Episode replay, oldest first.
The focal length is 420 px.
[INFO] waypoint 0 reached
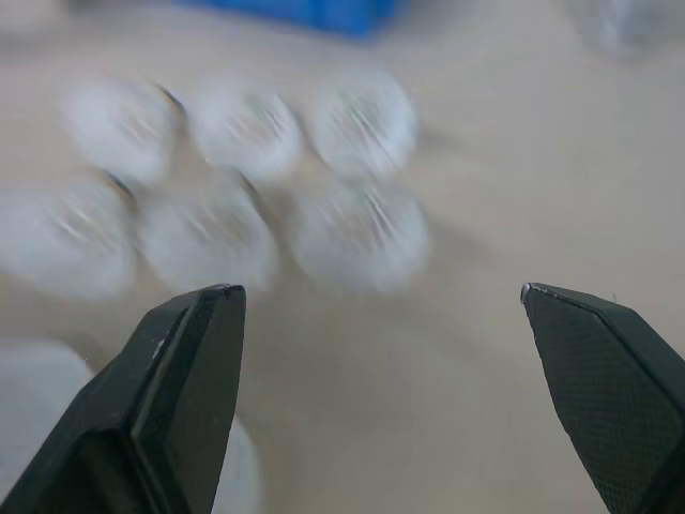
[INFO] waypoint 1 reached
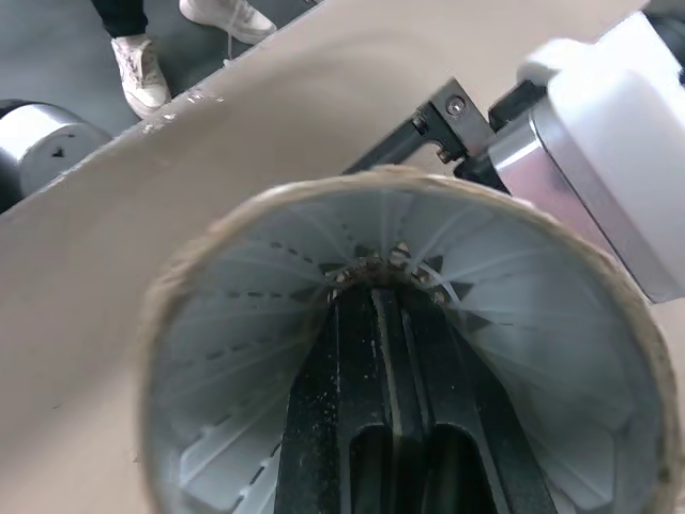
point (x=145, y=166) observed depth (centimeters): 19.2
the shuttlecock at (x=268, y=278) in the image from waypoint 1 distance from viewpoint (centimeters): 7.4
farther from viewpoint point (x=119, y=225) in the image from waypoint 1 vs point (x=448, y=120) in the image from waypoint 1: point (x=119, y=225) in the image from waypoint 1
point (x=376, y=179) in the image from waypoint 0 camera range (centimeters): 25.3
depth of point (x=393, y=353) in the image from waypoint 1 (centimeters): 6.8
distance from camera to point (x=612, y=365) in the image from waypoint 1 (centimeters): 6.1
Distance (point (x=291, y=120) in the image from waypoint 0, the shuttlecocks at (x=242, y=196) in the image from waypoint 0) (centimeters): 7.9
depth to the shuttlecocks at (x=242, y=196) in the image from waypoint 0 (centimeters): 25.0
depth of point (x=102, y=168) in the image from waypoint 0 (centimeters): 27.1
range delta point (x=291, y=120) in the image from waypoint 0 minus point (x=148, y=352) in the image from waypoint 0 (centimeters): 23.1
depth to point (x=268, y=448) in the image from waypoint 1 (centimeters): 7.9
